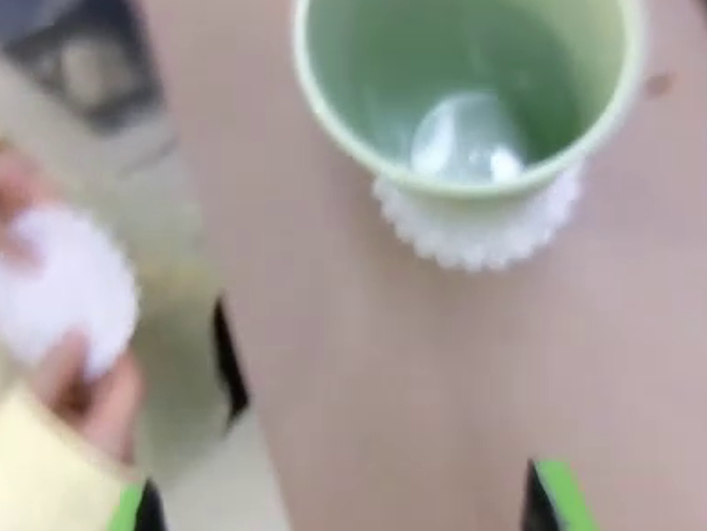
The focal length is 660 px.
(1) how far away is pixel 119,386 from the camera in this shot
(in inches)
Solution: Its depth is about 11.9 in.
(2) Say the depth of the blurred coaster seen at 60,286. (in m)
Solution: Depth: 0.309 m.
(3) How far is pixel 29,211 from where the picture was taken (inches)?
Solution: Pixel 29,211 sits about 12.4 in away.
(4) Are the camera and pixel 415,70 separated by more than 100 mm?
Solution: Yes
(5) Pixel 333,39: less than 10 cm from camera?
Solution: No
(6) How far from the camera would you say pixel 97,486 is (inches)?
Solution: Roughly 10.9 in from the viewpoint.
